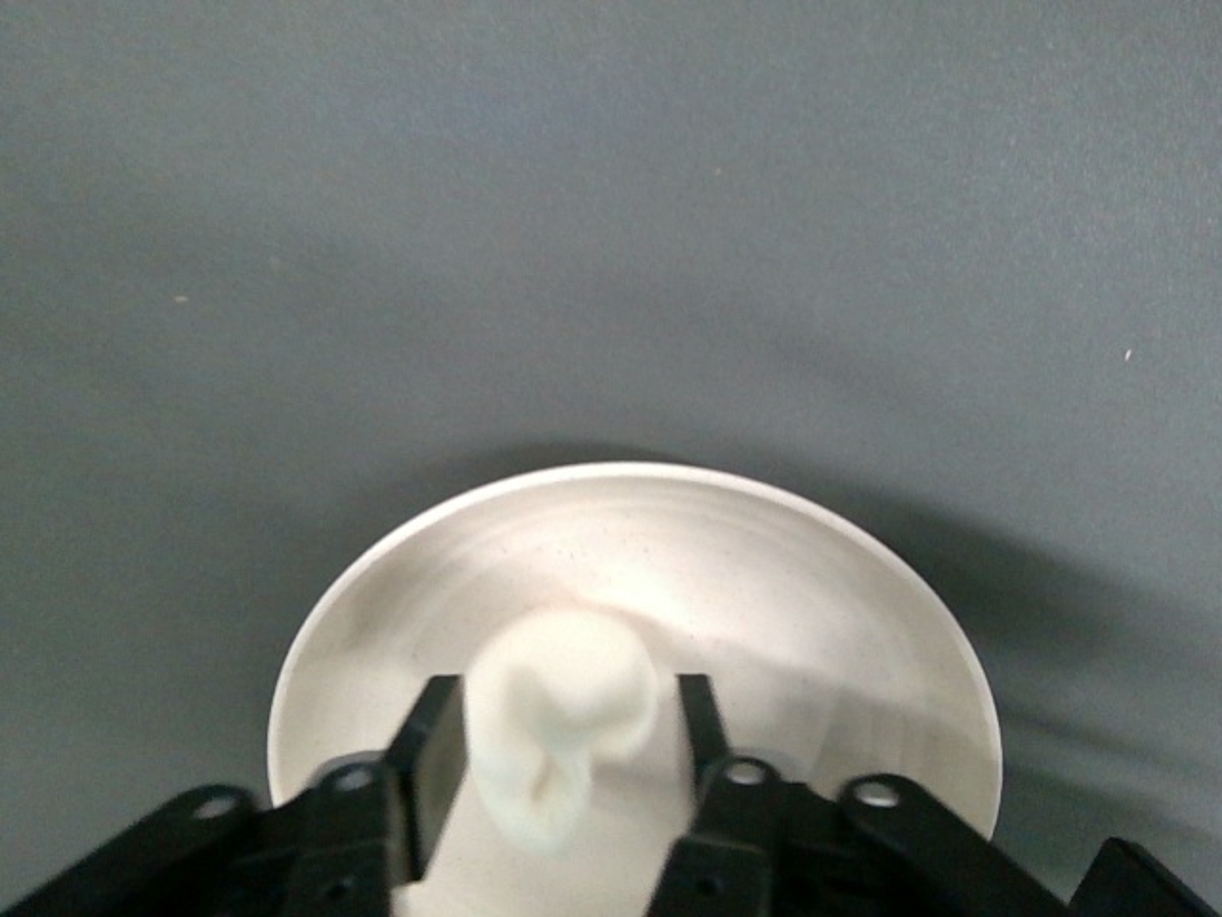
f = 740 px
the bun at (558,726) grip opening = 5.0 cm
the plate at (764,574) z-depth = 20.1 cm
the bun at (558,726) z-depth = 21.4 cm
